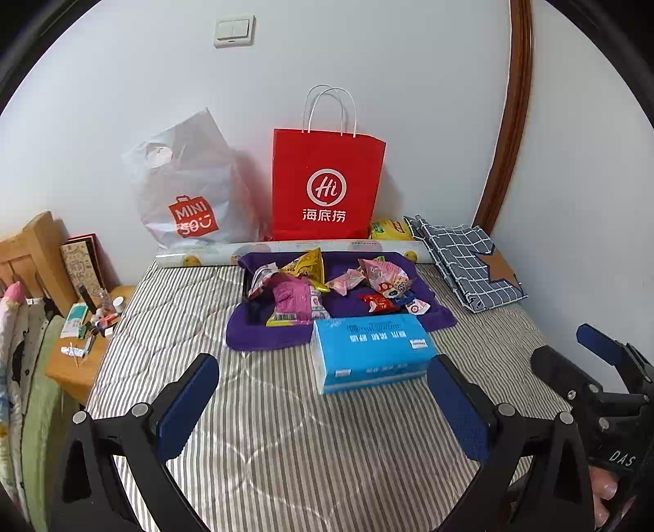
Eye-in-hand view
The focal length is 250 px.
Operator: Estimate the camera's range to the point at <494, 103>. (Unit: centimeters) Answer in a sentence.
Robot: The image puts the point at <494, 103> at a depth of 46.9 centimetres.
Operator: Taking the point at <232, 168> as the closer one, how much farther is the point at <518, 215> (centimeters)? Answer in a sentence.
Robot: Subtracting the depth of the point at <232, 168> from that of the point at <518, 215> gives 14.9 centimetres.
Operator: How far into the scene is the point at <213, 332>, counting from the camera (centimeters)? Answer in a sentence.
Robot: The point at <213, 332> has a depth from the camera of 36.2 centimetres.
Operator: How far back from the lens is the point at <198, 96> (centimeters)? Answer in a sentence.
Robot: From the viewpoint of this photo, the point at <198, 96> is 39.0 centimetres away.
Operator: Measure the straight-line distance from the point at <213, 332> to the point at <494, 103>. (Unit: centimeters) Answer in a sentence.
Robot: The Euclidean distance from the point at <213, 332> to the point at <494, 103> measures 93.0 centimetres.
